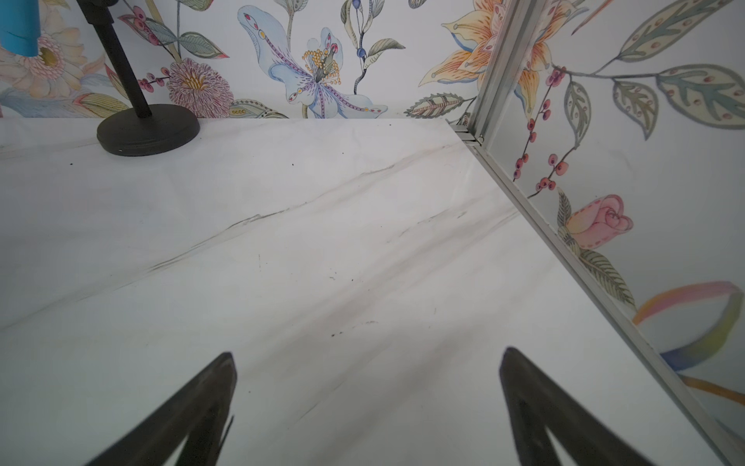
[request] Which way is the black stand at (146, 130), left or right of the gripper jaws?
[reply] left
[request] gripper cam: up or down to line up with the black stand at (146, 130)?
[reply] up
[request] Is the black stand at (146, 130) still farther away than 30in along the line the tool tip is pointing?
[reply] no
